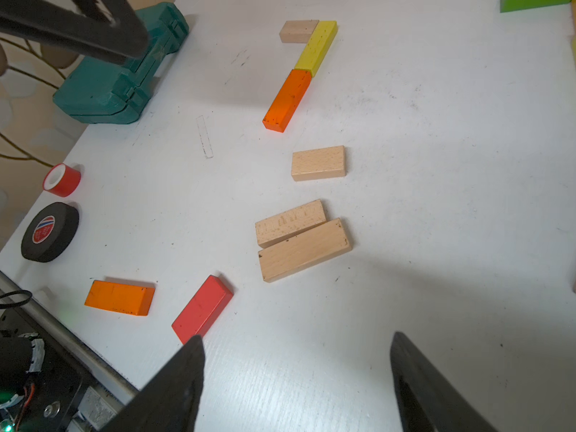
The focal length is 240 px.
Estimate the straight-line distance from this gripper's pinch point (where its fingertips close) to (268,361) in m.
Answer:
0.15

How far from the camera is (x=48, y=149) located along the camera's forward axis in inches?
20.63

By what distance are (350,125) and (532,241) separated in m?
0.20

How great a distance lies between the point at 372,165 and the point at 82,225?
0.44m

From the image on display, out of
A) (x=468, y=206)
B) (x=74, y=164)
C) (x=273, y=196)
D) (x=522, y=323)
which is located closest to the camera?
(x=522, y=323)

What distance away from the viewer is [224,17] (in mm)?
506

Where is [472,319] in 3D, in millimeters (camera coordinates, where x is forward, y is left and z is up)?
(188, -143, -75)

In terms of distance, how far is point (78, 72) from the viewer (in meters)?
0.49

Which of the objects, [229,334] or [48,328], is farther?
[48,328]

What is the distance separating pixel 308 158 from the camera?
0.28 metres

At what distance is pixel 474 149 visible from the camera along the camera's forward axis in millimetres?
236

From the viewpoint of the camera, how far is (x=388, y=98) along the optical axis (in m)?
0.29

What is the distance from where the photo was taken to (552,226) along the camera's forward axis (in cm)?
19.3

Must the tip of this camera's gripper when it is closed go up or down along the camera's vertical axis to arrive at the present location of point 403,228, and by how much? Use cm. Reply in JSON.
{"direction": "up", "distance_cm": 3.8}

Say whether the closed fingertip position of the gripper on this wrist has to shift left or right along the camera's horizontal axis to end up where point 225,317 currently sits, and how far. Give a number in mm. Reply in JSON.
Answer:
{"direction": "left", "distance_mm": 66}

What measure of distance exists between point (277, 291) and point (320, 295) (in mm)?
44

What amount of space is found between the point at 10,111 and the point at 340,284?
2.229 ft

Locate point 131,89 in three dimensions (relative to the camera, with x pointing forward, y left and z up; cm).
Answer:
(43.2, 28.1, 21.1)

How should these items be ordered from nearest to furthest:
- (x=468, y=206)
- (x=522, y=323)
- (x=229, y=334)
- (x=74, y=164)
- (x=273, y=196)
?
(x=522, y=323) < (x=468, y=206) < (x=229, y=334) < (x=273, y=196) < (x=74, y=164)

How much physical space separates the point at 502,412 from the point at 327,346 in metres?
0.12

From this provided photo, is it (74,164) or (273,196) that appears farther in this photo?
(74,164)

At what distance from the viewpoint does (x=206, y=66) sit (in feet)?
1.49

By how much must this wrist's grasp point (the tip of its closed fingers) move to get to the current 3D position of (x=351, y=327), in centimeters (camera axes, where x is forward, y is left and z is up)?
(11.6, -5.4, -4.1)

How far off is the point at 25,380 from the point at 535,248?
1.749 ft

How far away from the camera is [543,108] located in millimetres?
229

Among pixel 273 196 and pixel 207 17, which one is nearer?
pixel 273 196

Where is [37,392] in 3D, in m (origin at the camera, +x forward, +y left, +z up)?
(0.282, 0.287, -0.188)
